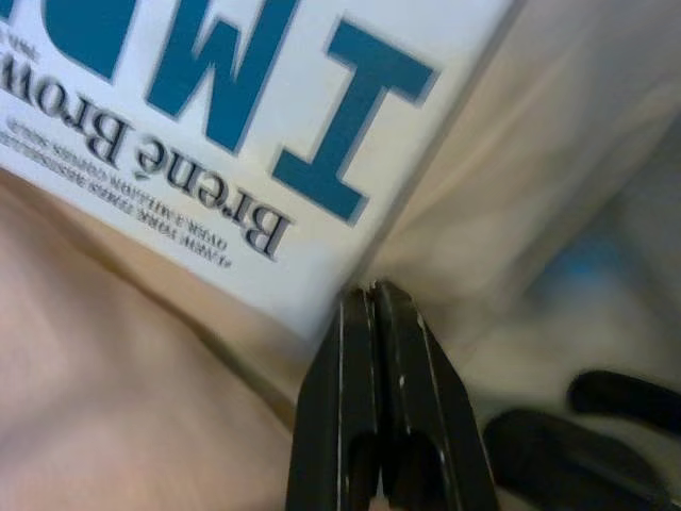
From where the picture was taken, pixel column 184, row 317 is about 10.7 centimetres away.
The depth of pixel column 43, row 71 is 8.8 centimetres.
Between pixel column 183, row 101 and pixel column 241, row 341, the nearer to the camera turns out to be pixel column 183, row 101.
